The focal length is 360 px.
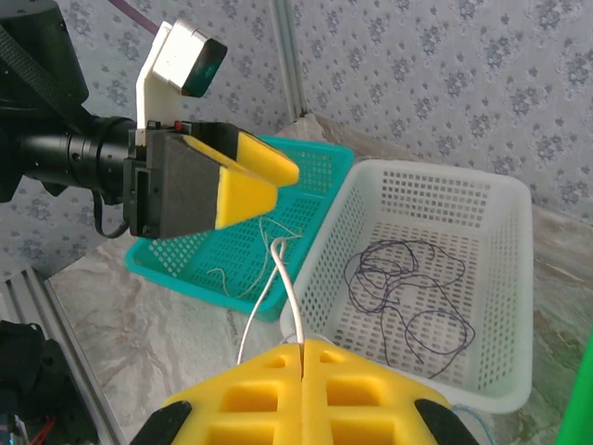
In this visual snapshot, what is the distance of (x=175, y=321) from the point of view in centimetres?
57.4

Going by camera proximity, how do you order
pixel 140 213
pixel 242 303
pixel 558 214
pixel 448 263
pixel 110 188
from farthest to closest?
1. pixel 558 214
2. pixel 448 263
3. pixel 242 303
4. pixel 110 188
5. pixel 140 213

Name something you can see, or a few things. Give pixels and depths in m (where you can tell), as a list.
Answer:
- pale whitish cable (291, 299)
- teal basket (199, 278)
- white basket (435, 175): 0.569 m

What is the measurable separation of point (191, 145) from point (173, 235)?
51 mm

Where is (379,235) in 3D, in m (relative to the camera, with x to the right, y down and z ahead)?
(0.140, 0.022, 0.620)

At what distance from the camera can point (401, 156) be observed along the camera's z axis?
2.574ft

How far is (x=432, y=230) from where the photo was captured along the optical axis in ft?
2.005

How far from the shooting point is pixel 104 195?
0.863 feet

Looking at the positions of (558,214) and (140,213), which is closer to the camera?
(140,213)

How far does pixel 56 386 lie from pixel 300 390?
1.858ft

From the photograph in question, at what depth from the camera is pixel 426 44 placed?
629 mm

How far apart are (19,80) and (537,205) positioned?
0.723 meters

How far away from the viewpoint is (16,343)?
16.95 inches

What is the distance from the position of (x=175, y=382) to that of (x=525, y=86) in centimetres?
67.9

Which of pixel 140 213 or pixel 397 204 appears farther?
pixel 397 204

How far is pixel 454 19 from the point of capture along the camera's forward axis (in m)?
0.571

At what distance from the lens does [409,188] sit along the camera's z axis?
60.1 centimetres

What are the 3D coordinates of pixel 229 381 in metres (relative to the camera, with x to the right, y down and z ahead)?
(-0.014, 0.031, 0.071)
